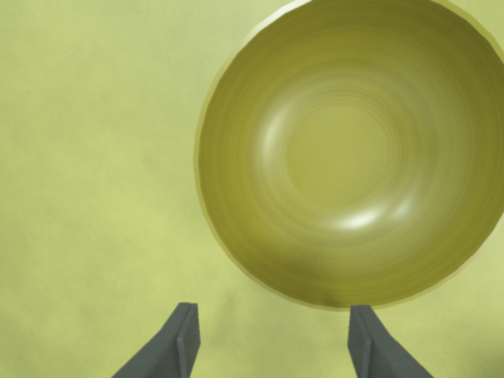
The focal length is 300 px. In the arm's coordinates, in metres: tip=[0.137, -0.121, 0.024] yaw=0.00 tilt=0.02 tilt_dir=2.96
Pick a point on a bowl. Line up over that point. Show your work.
Bowl: pixel (360, 150)
Where the gripper would land: (276, 228)
Error right in the picture ≈ 0.062 m
Error up in the picture ≈ 0.057 m
Picture right, in the arm's axes = (cos(yaw), sin(yaw)) = (cos(0.00), sin(0.00)) = (1.000, 0.000)
Picture up, in the arm's axes = (-sin(yaw), cos(yaw)) = (0.000, 1.000)
Move = error right × picture right + error up × picture up = 0.062 × (1.000, 0.000) + 0.057 × (0.000, 1.000) = (0.062, 0.057) m
Target = tip + move = (0.137, -0.121) + (0.062, 0.057) = (0.199, -0.064) m
Length of the move = √(0.062² + 0.057²) = 0.084 m
Lined up already (within 0.02 m)? 0.084 ≥ 0.02, so no
